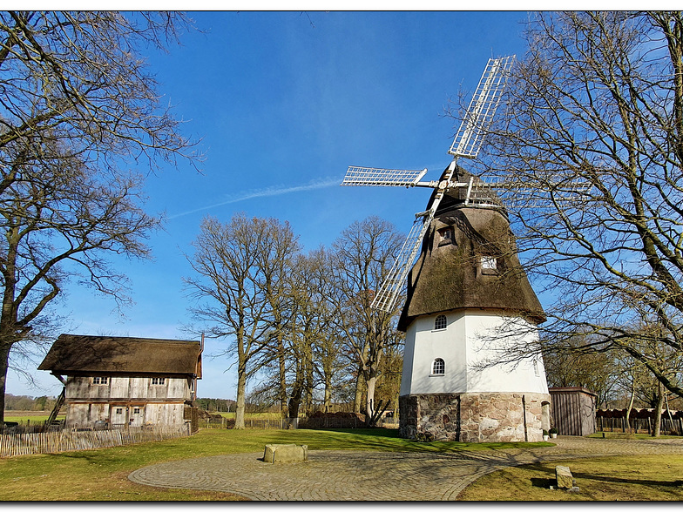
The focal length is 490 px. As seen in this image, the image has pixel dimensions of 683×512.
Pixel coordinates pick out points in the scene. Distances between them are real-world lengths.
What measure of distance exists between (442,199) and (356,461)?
51.2 ft

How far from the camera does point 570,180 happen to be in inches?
364

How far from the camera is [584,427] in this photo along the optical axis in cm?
2580

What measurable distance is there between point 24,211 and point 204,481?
6.86m

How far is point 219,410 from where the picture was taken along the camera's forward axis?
65.7 metres

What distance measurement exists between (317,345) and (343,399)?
8.12 m

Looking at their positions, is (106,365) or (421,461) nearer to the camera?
(421,461)

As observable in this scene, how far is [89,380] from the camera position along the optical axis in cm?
2714

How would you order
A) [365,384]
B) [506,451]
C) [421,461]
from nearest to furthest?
[421,461] < [506,451] < [365,384]

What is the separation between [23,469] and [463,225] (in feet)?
62.2

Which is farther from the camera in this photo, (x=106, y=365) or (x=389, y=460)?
(x=106, y=365)

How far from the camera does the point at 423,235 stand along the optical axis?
2582cm

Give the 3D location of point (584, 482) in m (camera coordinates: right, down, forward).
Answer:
(5.15, 4.80, 9.88)

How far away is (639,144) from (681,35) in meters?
2.17

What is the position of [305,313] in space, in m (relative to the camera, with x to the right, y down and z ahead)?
(-2.56, 4.17, 35.79)

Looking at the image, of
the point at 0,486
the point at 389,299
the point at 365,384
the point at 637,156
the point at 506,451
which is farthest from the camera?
the point at 365,384

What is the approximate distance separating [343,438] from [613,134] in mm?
19098

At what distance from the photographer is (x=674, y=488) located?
8.57 m

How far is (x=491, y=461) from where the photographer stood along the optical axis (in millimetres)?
13510

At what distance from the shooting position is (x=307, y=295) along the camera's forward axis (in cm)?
3571

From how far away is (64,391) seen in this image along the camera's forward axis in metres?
26.8

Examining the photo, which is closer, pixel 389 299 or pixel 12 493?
pixel 12 493

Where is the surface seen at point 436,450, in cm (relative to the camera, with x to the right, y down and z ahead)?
(339, 687, 1692)
